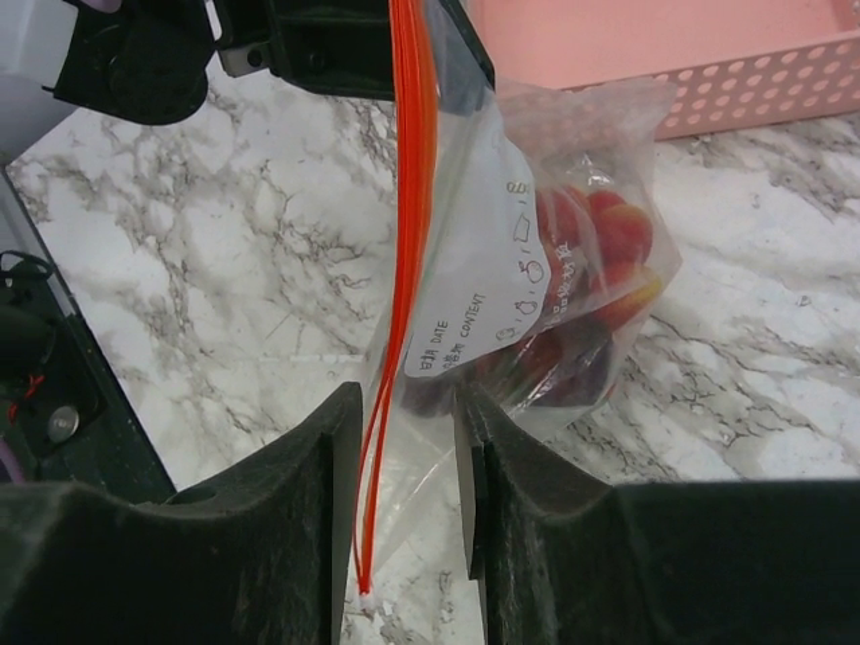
Q1. Along the gripper's pointing direction, how far is the fingertip plane from the bag at (551, 258) in m? Number only.
A1. 0.070

Q2. Lateral shift needed to align the end effector with the bag at (551, 258) in m? Number only. Positive means right.
A2. +0.054

